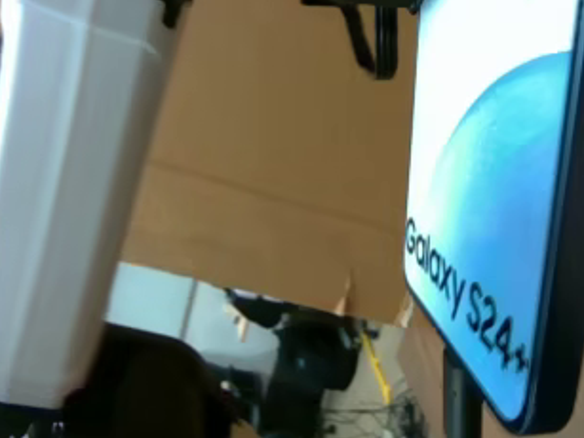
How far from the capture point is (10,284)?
10.36 inches

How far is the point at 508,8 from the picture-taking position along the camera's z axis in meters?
0.095

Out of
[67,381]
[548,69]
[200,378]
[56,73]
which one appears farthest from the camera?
[200,378]

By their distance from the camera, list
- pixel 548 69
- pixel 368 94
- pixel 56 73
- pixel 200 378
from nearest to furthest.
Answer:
pixel 548 69 → pixel 56 73 → pixel 200 378 → pixel 368 94

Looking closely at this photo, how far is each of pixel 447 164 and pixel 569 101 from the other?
44 mm

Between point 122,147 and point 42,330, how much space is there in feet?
0.283

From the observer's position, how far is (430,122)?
0.438 ft

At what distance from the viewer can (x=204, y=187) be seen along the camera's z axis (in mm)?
880

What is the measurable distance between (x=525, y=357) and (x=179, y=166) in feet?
2.655

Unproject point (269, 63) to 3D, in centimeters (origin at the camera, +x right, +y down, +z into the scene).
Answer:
(-2.7, -20.8, 84.7)

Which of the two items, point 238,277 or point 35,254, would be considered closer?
point 35,254

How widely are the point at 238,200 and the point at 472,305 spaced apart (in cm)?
78.9

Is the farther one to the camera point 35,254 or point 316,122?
point 316,122

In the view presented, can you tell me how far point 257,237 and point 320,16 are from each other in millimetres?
317

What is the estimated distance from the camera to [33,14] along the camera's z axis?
0.228 m

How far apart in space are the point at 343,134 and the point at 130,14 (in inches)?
25.98

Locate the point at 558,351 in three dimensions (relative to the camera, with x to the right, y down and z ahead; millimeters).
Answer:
(38, 19, 84)

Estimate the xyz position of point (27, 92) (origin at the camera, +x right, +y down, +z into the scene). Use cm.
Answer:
(-9.5, -4.6, 23.9)

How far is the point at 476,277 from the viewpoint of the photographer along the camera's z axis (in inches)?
4.14

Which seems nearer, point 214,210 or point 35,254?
point 35,254

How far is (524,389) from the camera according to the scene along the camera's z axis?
0.087 meters

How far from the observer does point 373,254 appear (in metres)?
0.921

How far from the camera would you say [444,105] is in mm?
125
